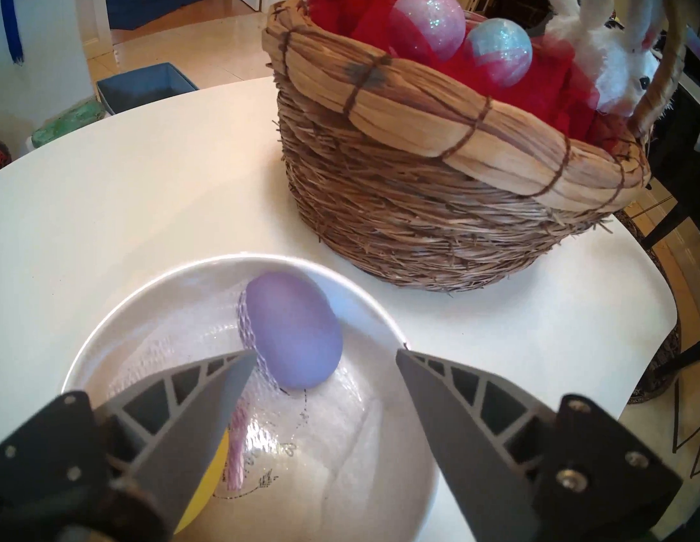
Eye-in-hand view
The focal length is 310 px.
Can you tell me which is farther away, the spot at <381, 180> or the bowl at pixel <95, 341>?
the spot at <381, 180>
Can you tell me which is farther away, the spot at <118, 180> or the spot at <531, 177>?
the spot at <118, 180>
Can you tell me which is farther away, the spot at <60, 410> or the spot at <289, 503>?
the spot at <289, 503>
